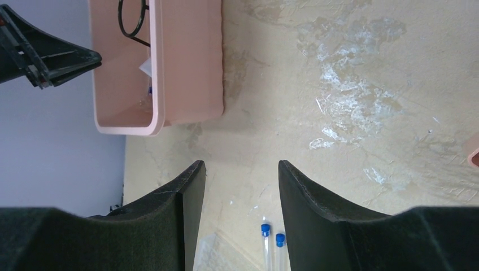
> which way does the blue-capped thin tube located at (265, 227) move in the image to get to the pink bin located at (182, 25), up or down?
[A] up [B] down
A
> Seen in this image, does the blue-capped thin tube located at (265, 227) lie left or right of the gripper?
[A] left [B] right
B
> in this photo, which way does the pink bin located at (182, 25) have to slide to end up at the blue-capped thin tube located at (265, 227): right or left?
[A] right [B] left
A
